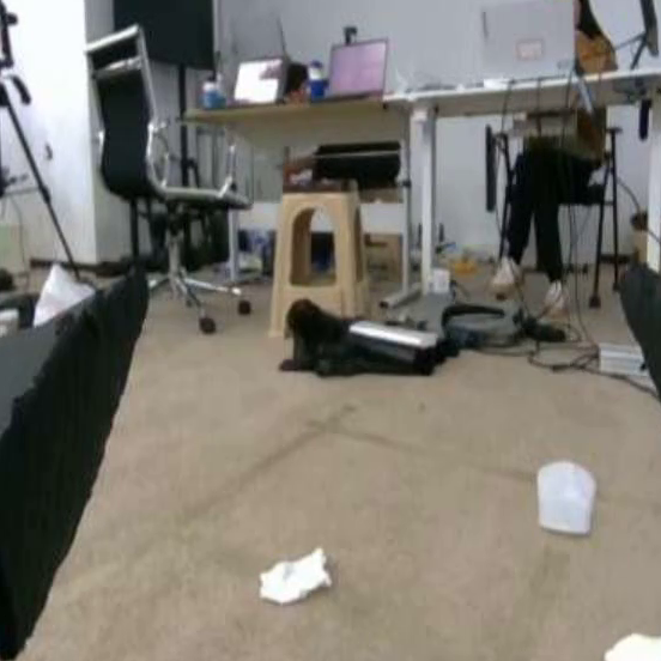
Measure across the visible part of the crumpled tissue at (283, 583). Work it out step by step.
Real size ≈ 10.9 cm
Endpoints: (258, 593), (328, 567)
Size in pixels = √((328 - 258)² + (593 - 567)²) = 75 px
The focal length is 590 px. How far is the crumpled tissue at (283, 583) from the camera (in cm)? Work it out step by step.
Distance = focal length · real size / size in pixels = 590 · 10.9 / 75 = 85.7 cm
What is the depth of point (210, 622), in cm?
82.4
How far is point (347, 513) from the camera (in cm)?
109.2
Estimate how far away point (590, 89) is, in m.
2.22
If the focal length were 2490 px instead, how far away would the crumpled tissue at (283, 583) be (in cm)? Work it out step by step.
Distance = focal length · real size / size in pixels = 2490 · 10.9 / 75 = 361.9 cm
